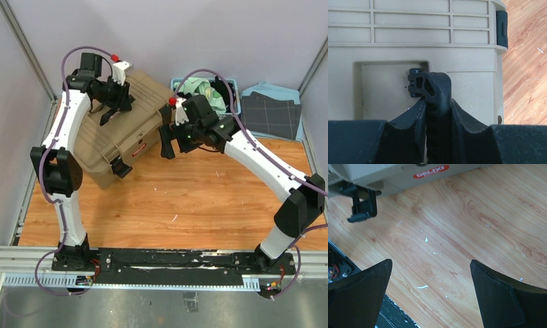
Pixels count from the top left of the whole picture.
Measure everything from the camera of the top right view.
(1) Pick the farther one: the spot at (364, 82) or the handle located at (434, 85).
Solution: spot at (364, 82)
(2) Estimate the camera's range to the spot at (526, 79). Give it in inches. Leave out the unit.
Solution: 16.0
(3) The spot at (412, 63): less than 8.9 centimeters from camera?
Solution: no
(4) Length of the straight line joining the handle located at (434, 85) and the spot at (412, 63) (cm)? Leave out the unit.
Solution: 7.5
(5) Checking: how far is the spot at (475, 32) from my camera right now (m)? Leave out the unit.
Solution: 0.190
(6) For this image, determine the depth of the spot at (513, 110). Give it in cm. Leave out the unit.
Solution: 40.0
